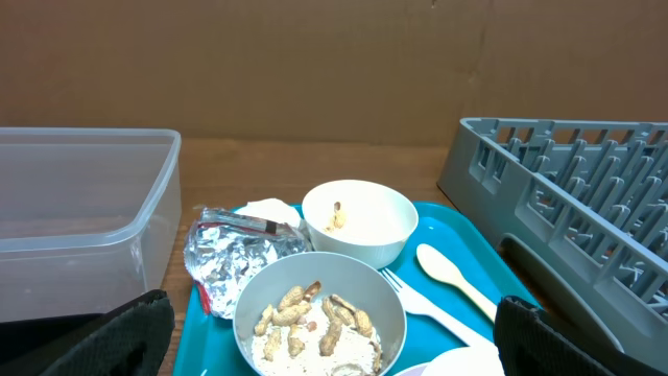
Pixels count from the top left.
My fingers need to get to the teal tray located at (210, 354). Left or right, up or down, forward or back, by how much each? Round it. Left: 0.09 metres; down: 0.15 metres; forward: 0.10 metres.
can u tell if the pale yellow spoon is left or right of gripper Right.
Measured only along the gripper's pointing direction, how far away from the fingertips is the foil wrapper? Round it. 0.17 metres.
What distance along the pointing axis separates the jaws from the pale yellow spoon? Round it. 0.20 metres.
quick check: the scrap-filled bowl located at (349, 280) left or right of the tool tip Right.
Determine if the end effector, advanced 0.07 metres along its pointing direction, would still be short of the scrap-filled bowl located at (349, 280). Yes or no? Yes.
Measure the sideways offset of the foil wrapper from the jaws. Round it. Left: 0.08 metres.
